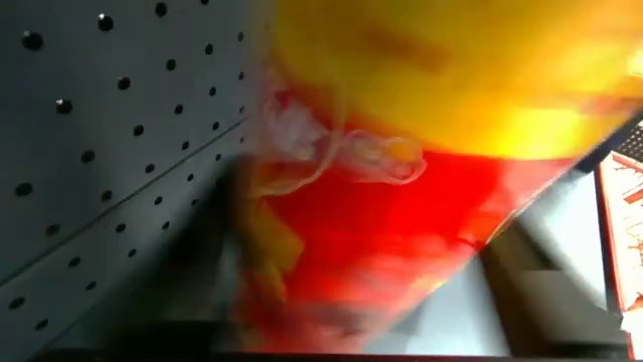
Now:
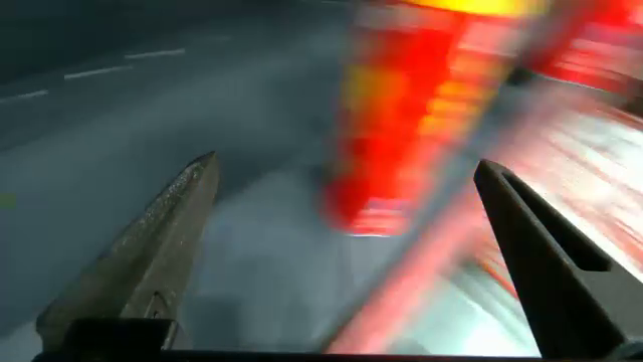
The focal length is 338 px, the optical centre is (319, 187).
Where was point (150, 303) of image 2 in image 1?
on the gripper
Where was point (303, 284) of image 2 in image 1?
out of view
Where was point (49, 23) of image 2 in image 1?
out of view
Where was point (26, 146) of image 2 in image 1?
out of view
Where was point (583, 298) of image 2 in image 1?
on the gripper
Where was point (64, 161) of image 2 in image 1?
out of view
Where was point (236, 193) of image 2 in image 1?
out of view
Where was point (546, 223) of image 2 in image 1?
on the gripper
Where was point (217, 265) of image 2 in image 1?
out of view
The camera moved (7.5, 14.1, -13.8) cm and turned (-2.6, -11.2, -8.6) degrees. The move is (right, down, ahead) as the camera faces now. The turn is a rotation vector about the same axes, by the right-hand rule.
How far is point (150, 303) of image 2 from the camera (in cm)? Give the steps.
Same point in image 1: it moves with the camera, so can't triangulate
Depth by eye ≈ 7.7 cm
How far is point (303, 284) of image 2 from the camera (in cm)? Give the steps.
Same point in image 1: out of view, so can't triangulate
Depth by eye ≈ 23.6 cm
